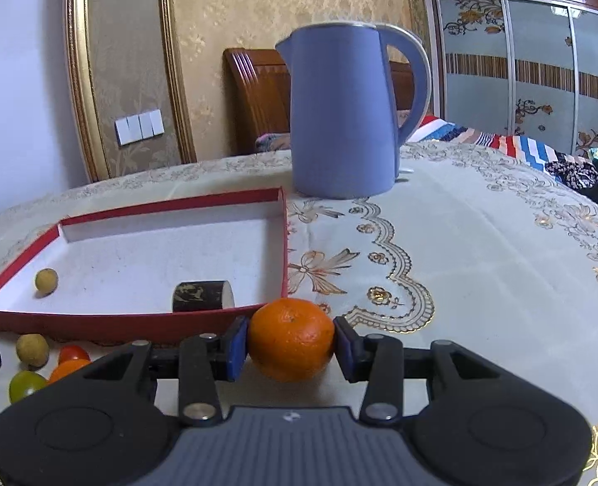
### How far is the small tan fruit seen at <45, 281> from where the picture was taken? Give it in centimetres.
Roughly 23.8 cm

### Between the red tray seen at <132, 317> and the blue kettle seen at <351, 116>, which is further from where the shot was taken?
The blue kettle

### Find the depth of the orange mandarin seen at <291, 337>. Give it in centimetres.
Roughly 11.8 cm

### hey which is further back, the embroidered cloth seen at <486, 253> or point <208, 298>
The embroidered cloth seen at <486, 253>

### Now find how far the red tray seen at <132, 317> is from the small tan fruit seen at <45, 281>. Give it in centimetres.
Roughly 17.2 cm

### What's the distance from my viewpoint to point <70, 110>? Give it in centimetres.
Roughly 78.8 cm

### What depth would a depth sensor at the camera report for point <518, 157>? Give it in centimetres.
Roughly 132.5 cm

